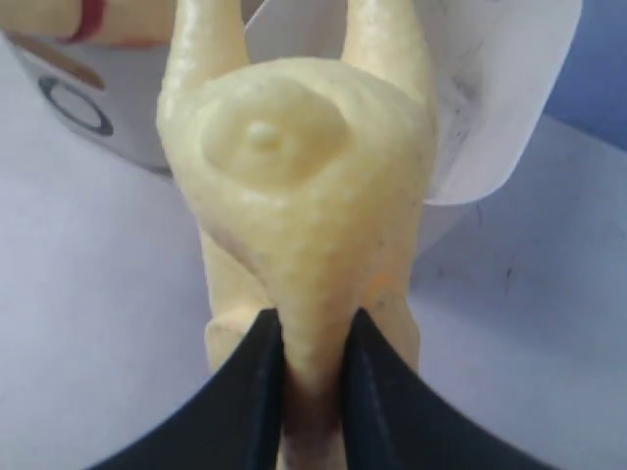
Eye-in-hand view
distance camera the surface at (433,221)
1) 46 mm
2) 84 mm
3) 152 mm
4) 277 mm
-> 4) 277 mm
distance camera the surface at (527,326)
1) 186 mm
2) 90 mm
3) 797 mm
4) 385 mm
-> 4) 385 mm
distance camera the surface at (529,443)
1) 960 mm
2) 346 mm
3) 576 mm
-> 2) 346 mm
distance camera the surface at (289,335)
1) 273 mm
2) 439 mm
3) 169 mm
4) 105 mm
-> 4) 105 mm
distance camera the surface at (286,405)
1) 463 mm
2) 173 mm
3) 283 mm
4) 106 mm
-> 4) 106 mm
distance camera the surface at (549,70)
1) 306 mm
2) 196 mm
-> 1) 306 mm
